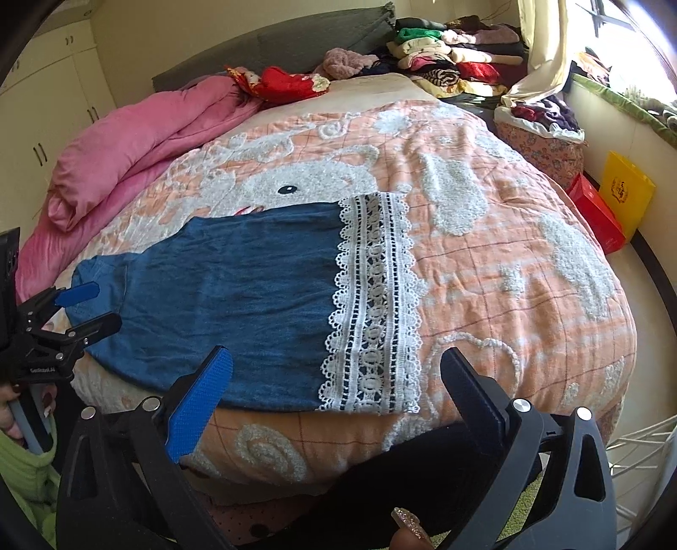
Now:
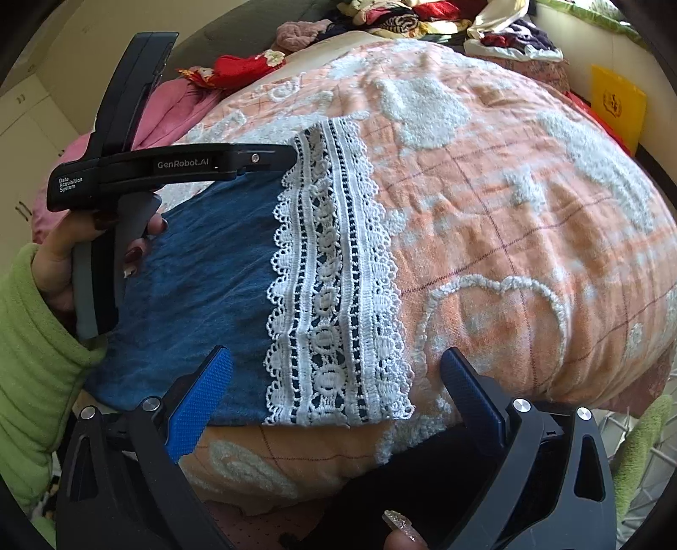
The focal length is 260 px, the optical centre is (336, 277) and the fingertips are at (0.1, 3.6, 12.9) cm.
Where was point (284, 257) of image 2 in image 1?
[342, 296]
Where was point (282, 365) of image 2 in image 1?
[336, 371]
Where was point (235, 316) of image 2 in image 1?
[297, 330]
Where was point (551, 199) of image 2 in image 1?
[529, 289]
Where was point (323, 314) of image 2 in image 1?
[371, 341]
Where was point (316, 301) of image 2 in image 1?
[366, 332]
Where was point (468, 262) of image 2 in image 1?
[464, 324]
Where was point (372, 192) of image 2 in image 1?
[411, 264]
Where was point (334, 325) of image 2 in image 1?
[379, 350]
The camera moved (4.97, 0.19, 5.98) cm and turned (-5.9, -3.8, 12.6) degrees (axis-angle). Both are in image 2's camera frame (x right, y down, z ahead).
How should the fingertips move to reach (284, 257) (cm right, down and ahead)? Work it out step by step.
Same point in image 1: (342, 296)
Lens distortion: small
With the camera's turn undone = (342, 296) rotated by (5.9, 3.8, -12.6) degrees = (360, 266)
Disparity in x = 360 - 284 = 76 px
Pixels from centre = 360 - 336 = 24 px
Depth = (focal length * move right - pixels from centre * move ahead) / disparity = (260 * 4.97 - 24 * 5.98) / 76 = (1292.2 - 143.52) / 76 = 1148.68 / 76 = 15.1 cm
Right of the camera = (x - centre x) * depth / focal length = (284 - 336) * 15.1 / 260 = -3.0 cm
Down from the camera = (y - centre y) * depth / focal length = (257 - 277) * 15.1 / 260 = -1.2 cm
Offset = (right, down, depth) - fingertips = (-3.0, -1.2, 15.1) - (0.1, 3.6, 12.9) = (-3.1, -4.8, 2.2) cm
Would closing now pinch that exact spot? no
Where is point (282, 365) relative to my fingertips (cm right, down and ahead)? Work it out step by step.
Same point in image 1: (336, 371)
Lens distortion: small
With the camera's turn undone = (336, 371) rotated by (5.9, 3.8, -12.6) degrees = (370, 338)
Disparity in x = 370 - 282 = 88 px
Pixels from centre = 370 - 336 = 34 px
Depth = (focal length * move right - pixels from centre * move ahead) / disparity = (260 * 4.97 - 34 * 5.98) / 88 = (1292.2 - 203.32) / 88 = 1088.88 / 88 = 12.4 cm
Right of the camera: about -2.7 cm
Down from the camera: about 4.4 cm
Offset = (right, down, depth) - fingertips = (-2.7, 4.4, 12.4) - (0.1, 3.6, 12.9) = (-2.8, 0.8, -0.5) cm
Would closing now pinch that exact spot? maybe
